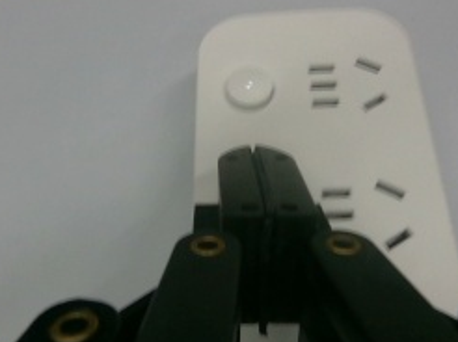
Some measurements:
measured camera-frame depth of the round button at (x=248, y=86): 12.6 centimeters
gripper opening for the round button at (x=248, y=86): 1.5 centimeters
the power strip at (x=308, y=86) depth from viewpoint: 12.6 centimeters
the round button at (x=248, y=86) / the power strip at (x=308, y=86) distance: 1.9 centimeters
